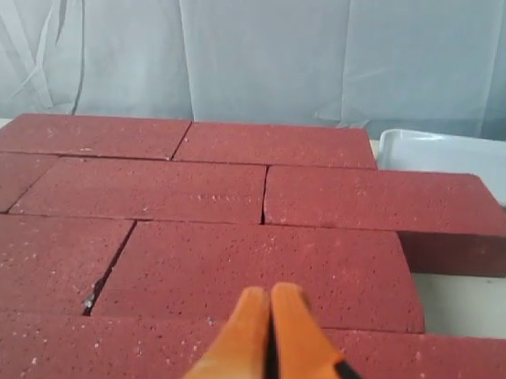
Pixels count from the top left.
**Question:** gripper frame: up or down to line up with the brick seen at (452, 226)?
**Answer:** down

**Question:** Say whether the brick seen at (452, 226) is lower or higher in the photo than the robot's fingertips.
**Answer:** higher

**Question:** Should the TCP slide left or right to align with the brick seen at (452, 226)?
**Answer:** right

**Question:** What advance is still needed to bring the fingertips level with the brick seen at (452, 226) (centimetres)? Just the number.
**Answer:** 28.4

